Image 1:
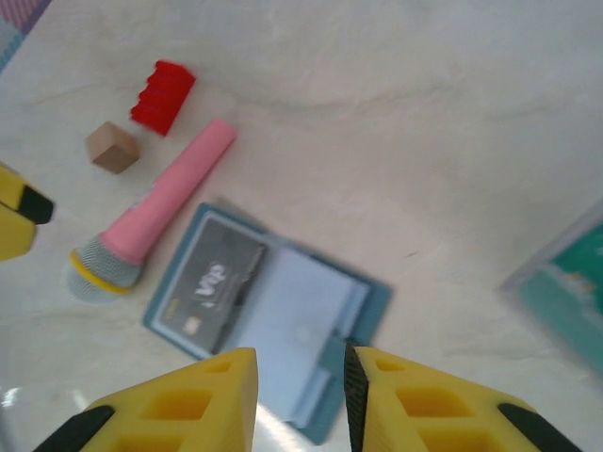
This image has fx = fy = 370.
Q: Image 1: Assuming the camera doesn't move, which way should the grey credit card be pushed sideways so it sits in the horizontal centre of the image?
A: right
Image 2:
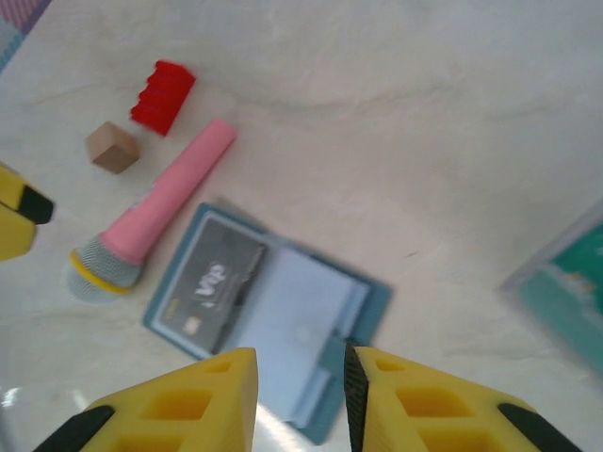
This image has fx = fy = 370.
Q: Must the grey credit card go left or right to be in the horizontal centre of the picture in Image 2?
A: right
